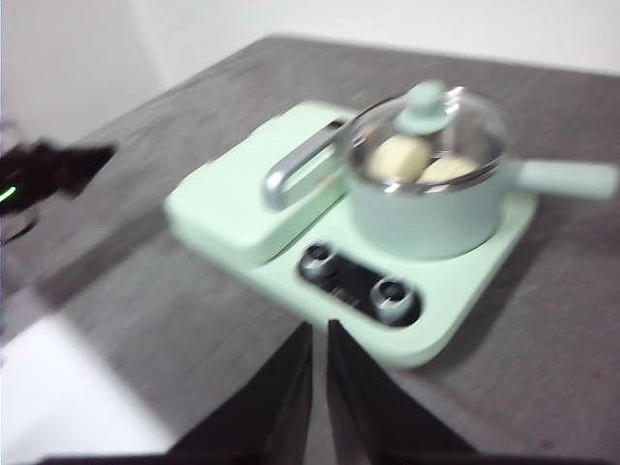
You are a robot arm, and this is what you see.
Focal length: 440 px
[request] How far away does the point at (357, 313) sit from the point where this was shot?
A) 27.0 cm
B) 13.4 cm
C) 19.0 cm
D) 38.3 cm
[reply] D
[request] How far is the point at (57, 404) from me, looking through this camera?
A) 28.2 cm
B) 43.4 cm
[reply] B
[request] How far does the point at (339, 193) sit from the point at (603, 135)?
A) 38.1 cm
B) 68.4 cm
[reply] A
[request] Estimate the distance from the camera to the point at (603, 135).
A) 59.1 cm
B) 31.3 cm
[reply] A
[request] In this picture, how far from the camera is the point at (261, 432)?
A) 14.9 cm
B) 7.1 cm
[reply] B
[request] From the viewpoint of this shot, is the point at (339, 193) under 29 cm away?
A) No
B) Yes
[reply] A
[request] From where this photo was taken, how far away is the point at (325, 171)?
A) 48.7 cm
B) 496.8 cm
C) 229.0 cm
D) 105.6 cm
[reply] A
